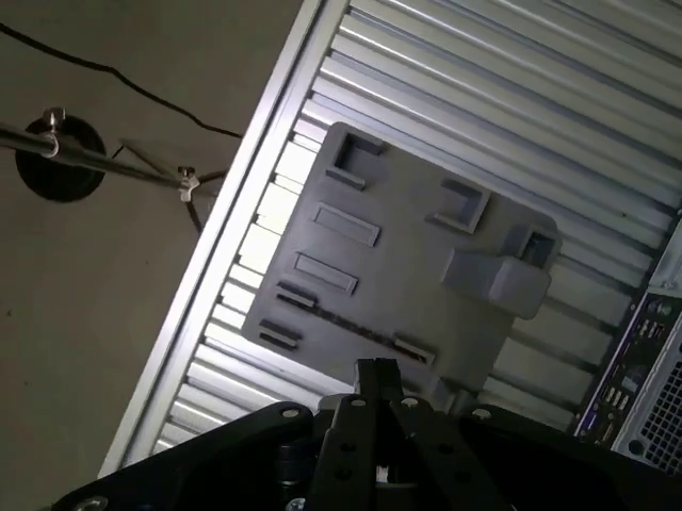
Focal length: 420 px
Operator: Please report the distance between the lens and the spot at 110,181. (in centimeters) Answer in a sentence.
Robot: The spot at 110,181 is at a depth of 112.5 cm.
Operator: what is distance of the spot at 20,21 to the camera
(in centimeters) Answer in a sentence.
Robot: The range from the camera to the spot at 20,21 is 113.7 cm.
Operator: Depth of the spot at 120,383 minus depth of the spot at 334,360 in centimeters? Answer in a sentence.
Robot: The front-to-back separation from the spot at 334,360 back to the spot at 120,383 is 78.6 cm.
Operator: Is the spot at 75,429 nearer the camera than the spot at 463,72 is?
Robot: no
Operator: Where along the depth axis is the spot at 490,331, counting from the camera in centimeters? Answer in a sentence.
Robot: The camera sees the spot at 490,331 at a depth of 37.2 cm.
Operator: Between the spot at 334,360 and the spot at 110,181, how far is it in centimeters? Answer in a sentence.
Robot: The distance of the spot at 110,181 from the spot at 334,360 is about 101.9 cm.
